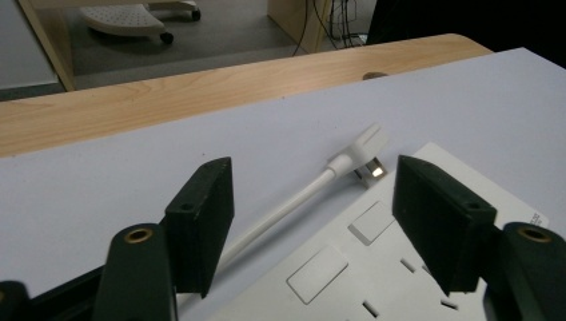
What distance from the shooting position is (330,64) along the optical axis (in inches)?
14.32

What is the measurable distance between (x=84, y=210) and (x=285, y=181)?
0.124 metres

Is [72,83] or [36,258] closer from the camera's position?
[36,258]

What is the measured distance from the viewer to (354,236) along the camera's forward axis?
151 mm

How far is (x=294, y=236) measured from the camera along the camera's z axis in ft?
0.577

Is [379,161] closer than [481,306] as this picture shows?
No

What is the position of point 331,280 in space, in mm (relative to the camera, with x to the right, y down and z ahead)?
(22, 55, 134)

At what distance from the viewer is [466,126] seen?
27.3 centimetres

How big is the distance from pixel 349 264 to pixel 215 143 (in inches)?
5.14

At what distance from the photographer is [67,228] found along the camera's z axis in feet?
0.534

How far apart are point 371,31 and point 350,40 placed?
421 millimetres

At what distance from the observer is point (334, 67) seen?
0.360 m

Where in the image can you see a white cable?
(280, 206)

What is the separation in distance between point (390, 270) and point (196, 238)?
0.352 feet

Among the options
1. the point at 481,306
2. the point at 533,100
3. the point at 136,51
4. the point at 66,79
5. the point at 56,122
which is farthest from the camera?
the point at 136,51

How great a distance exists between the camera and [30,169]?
0.607ft

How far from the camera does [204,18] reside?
1.810 metres

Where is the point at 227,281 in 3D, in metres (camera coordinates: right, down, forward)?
(-0.030, 0.064, 0.153)
